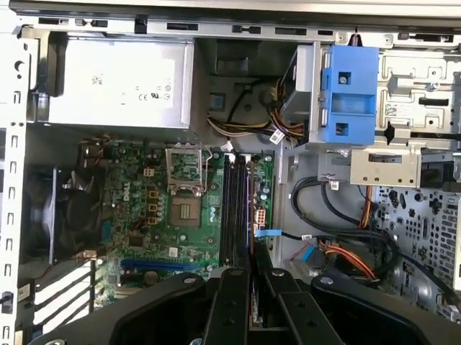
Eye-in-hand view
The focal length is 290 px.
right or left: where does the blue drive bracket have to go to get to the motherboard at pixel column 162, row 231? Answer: left
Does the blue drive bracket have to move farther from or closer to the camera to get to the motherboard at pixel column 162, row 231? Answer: farther
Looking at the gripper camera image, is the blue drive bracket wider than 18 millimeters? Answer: yes
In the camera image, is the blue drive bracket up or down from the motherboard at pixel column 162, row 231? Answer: up
